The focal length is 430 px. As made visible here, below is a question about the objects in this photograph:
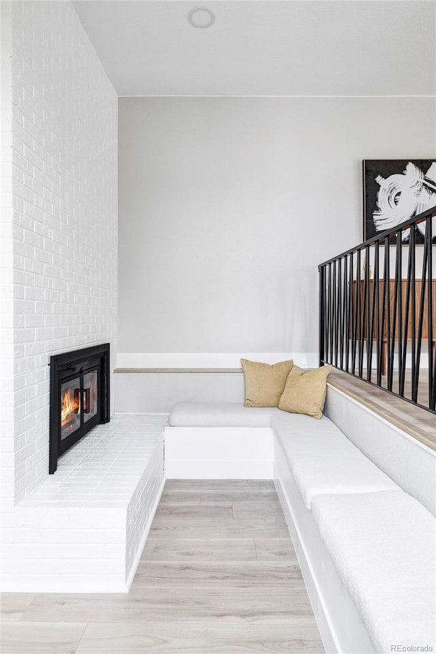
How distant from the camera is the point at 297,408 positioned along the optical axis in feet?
10.4

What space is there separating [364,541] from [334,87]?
3.65 m

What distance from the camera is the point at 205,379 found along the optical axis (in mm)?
3605

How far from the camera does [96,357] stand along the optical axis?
125 inches

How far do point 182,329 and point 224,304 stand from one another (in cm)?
45

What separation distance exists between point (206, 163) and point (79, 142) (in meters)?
1.40

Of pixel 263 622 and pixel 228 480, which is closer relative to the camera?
pixel 263 622

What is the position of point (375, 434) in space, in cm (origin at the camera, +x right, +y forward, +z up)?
(80, 216, -55)

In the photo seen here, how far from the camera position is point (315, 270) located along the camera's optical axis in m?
3.94

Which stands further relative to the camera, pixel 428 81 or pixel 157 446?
pixel 428 81

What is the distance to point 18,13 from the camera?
6.40ft

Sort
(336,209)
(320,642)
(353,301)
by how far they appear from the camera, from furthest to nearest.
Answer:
(336,209) → (353,301) → (320,642)

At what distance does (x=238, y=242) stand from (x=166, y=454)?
1.96 m

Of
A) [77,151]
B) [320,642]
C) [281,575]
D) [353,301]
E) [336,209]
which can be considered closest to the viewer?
[320,642]

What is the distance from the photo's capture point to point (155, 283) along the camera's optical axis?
3.92 metres

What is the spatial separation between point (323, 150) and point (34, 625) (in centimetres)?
395

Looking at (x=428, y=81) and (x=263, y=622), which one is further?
(x=428, y=81)

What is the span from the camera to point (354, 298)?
341 cm

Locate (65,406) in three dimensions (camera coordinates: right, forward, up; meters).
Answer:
(-0.93, 2.61, -0.48)

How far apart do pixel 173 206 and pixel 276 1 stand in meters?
1.74

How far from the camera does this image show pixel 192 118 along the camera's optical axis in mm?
3887

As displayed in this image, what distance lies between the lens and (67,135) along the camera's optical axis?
2.58 meters

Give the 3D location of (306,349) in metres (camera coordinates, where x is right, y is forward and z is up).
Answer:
(0.82, 3.93, -0.20)
